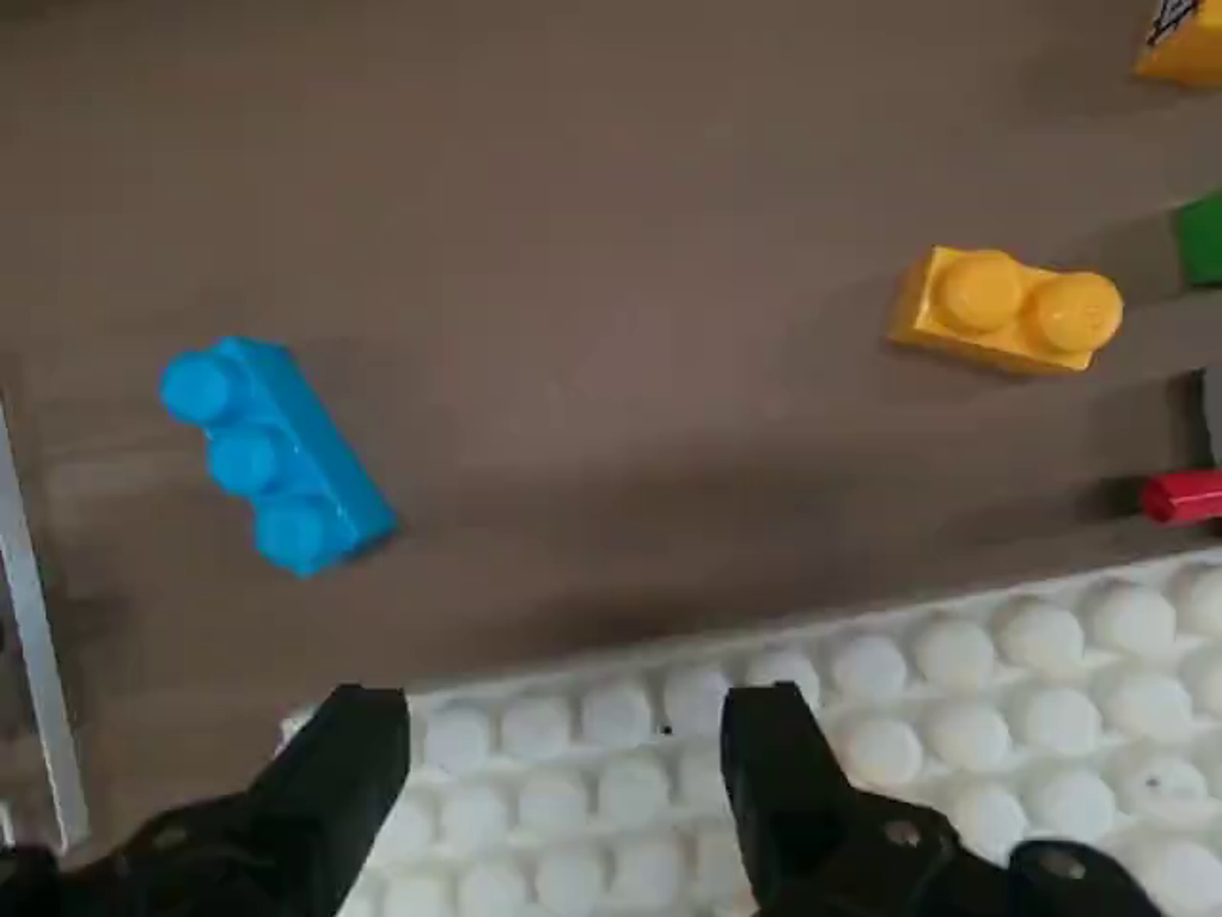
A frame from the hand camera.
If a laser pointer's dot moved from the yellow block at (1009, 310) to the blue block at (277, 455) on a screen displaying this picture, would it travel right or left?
Left.

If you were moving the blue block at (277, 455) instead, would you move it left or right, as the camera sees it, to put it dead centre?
Right.

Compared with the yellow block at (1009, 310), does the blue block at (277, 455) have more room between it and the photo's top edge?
Yes.

